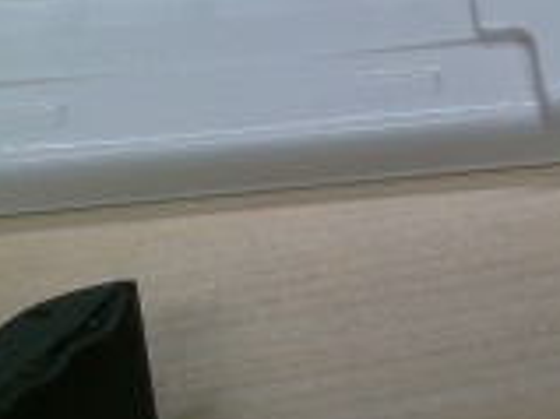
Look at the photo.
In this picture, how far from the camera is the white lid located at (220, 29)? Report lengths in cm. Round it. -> 13 cm
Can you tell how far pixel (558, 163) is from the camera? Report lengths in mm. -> 114 mm
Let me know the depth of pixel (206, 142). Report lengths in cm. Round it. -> 12 cm
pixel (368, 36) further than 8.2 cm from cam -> Yes
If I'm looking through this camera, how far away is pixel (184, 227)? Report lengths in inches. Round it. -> 5 in
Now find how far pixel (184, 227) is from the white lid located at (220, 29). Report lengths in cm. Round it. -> 3 cm
